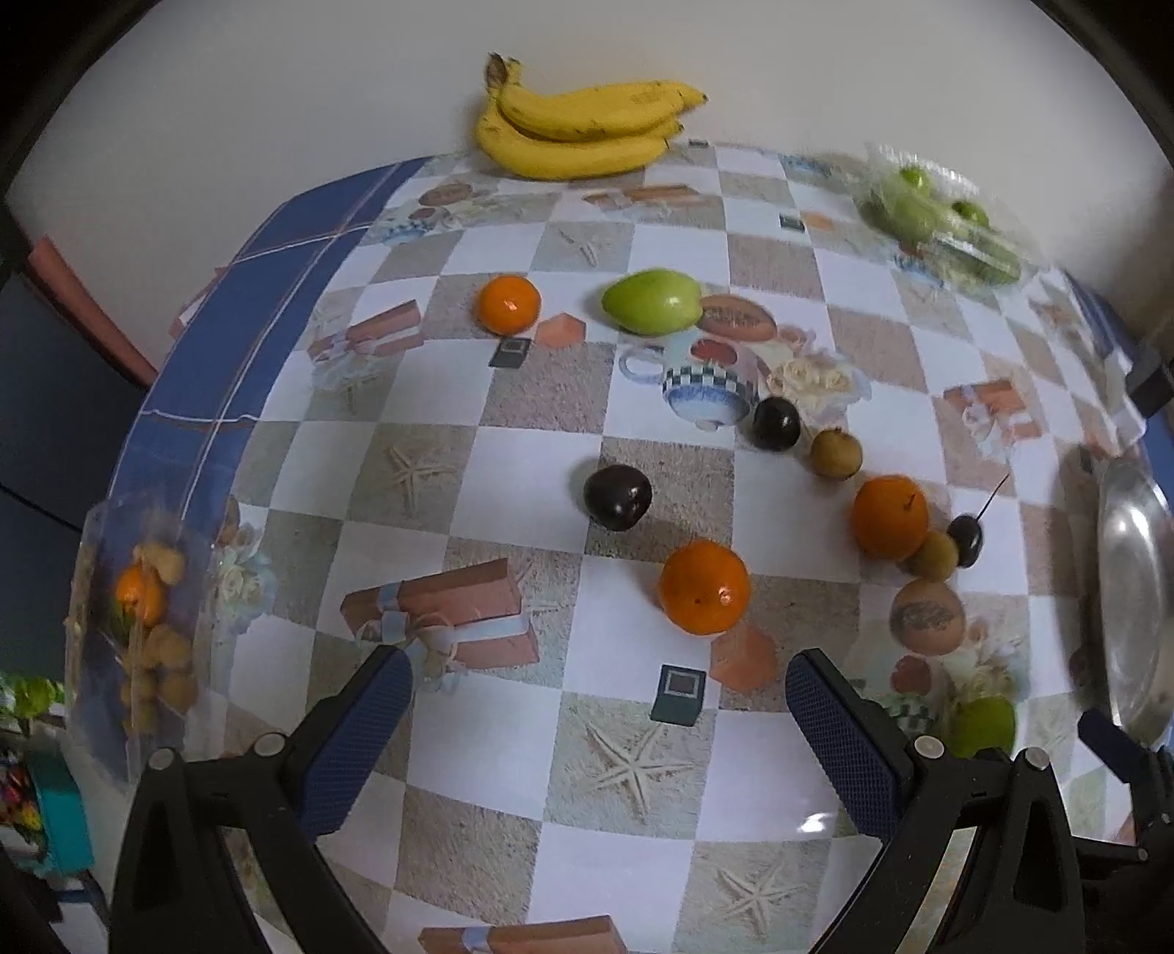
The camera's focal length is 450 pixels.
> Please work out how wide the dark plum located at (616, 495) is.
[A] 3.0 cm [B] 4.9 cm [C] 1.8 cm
A
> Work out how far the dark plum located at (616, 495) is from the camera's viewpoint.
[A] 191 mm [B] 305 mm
A
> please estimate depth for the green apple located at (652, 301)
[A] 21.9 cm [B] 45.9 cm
A
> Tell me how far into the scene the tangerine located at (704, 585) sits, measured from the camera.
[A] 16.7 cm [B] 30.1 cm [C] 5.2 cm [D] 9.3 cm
A
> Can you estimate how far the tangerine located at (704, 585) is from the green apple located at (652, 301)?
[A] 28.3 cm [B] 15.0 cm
B
